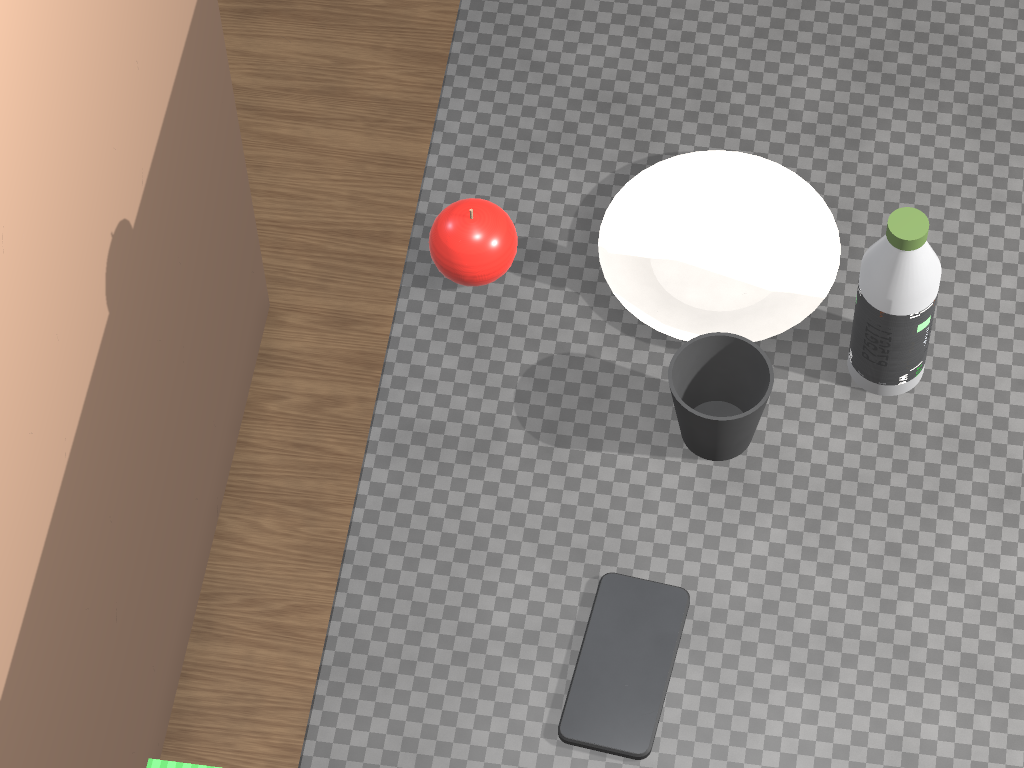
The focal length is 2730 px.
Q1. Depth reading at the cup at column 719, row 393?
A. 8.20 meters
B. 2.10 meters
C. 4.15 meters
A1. B.

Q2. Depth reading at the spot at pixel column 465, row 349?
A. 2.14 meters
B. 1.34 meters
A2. A.

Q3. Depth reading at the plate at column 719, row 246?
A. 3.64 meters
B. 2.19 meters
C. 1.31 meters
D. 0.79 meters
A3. B.

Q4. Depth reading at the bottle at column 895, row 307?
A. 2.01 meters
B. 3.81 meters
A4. A.

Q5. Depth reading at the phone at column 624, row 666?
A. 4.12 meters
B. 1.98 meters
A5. B.

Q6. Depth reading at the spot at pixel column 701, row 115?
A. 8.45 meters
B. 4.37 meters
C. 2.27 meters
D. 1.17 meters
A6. C.

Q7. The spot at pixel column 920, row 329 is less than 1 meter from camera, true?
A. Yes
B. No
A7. B.

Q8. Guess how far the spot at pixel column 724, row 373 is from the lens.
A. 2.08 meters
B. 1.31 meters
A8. A.

